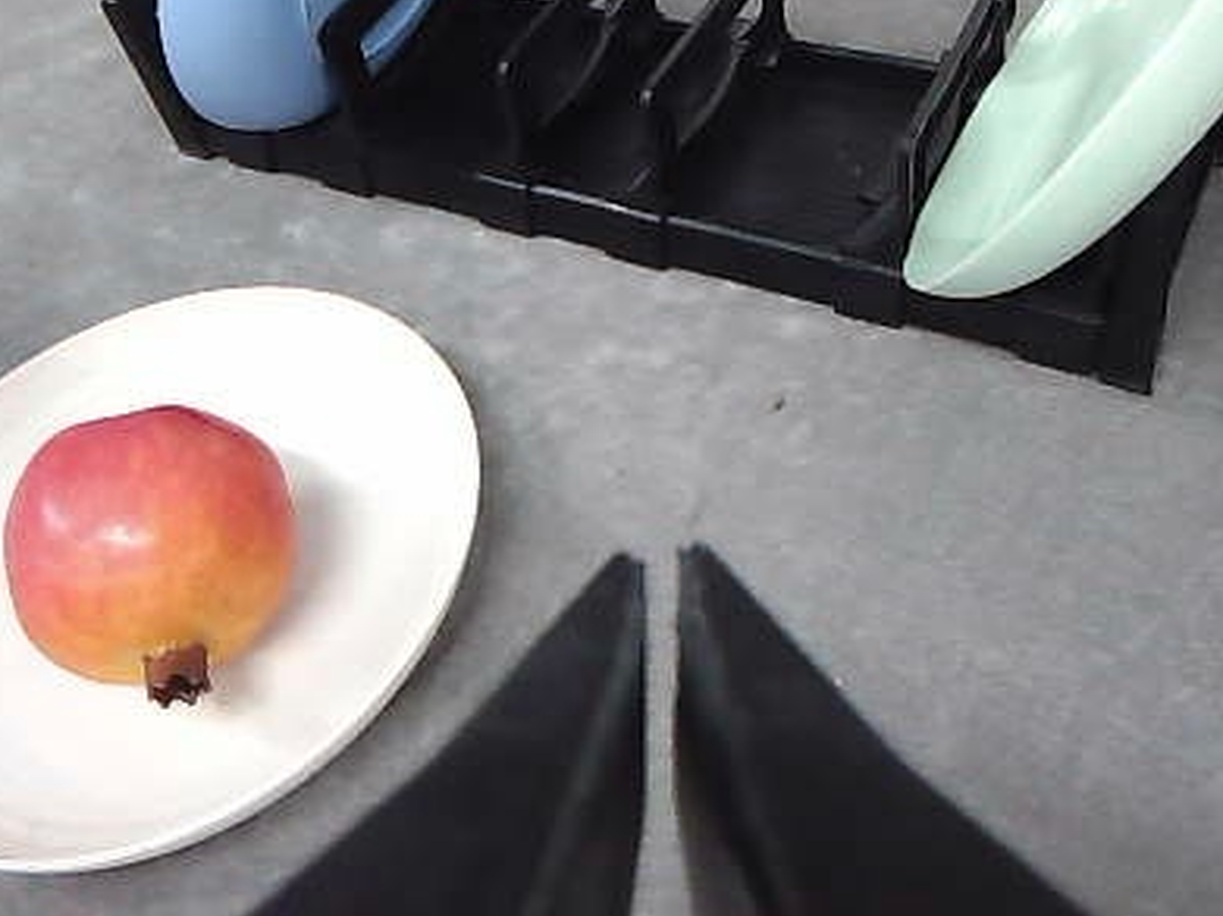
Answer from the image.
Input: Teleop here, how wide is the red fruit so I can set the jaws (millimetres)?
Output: Around 79 mm across.
